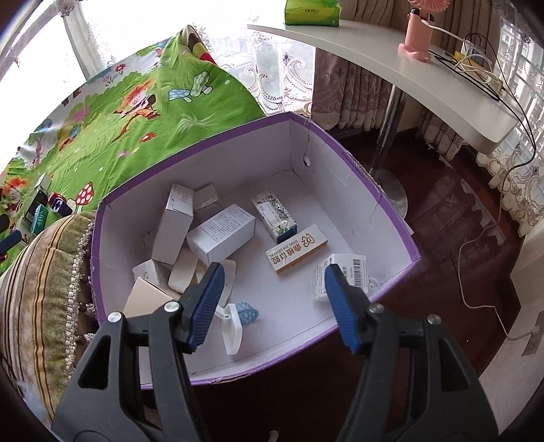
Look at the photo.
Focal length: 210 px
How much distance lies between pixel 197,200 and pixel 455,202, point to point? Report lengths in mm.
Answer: 1335
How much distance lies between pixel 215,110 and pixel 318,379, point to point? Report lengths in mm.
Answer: 865
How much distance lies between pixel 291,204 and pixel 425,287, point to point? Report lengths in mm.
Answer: 818
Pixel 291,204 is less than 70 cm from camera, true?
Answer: yes
